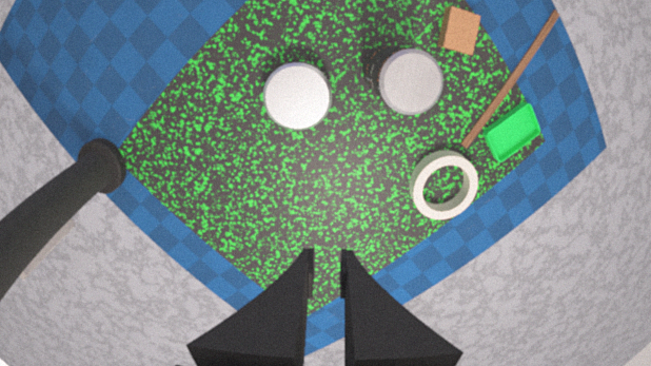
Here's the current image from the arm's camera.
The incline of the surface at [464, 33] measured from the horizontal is 0°.
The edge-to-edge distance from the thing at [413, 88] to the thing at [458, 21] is 4.5cm.
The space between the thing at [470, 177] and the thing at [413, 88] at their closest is 10.5cm.
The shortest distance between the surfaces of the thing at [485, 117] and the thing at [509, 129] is 0.7cm.
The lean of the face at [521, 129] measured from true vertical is 90°.
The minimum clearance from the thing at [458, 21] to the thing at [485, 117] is 7.8cm.
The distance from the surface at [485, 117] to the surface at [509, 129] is 5.2cm.
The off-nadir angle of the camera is 25°.
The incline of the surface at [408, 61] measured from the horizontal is 0°.
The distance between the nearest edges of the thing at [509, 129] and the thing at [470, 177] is 4.1cm.
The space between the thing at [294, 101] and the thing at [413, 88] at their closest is 4.5cm.
